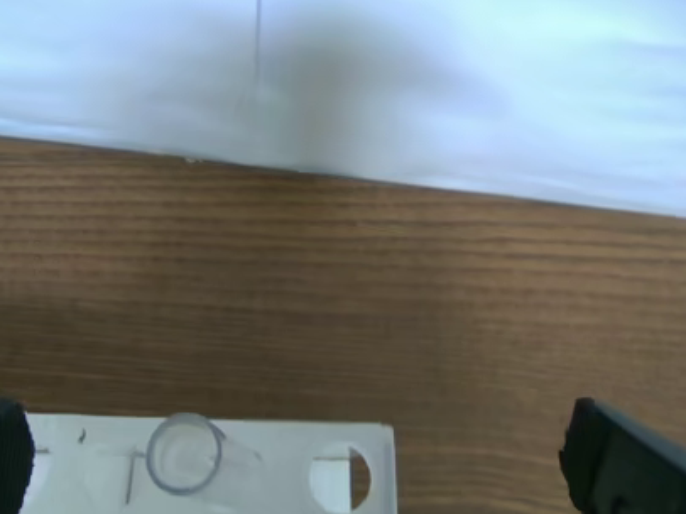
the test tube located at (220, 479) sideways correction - left: 0.8 in
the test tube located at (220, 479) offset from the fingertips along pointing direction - 1.2 in
